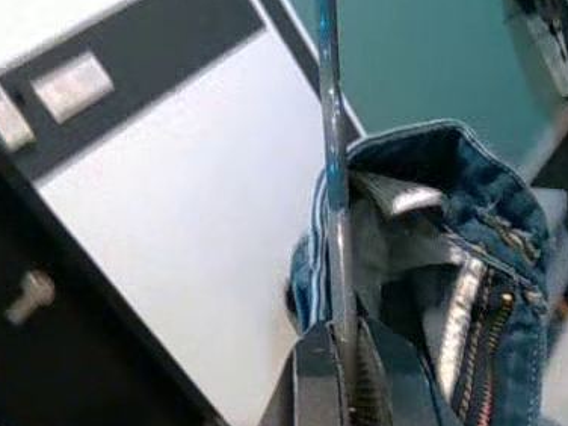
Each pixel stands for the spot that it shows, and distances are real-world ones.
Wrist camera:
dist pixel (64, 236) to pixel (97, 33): 0.41 m
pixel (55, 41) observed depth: 1.20 m
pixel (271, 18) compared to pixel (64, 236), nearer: Pixel (64, 236)
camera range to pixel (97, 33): 1.24 m
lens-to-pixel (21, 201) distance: 1.13 m
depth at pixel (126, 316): 1.20 m
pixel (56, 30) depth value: 1.21 m
